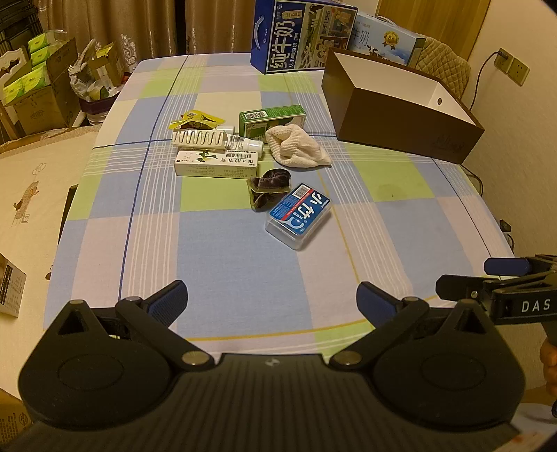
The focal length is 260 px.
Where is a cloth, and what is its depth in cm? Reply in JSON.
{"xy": [292, 148], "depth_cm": 39.6}
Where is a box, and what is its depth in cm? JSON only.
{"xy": [295, 35], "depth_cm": 55.4}
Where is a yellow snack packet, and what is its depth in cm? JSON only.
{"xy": [194, 118], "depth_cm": 39.1}
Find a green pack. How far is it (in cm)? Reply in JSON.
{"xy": [256, 123], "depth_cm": 40.8}
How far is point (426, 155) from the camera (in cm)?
49.9
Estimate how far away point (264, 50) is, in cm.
57.6
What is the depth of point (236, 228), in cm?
34.1
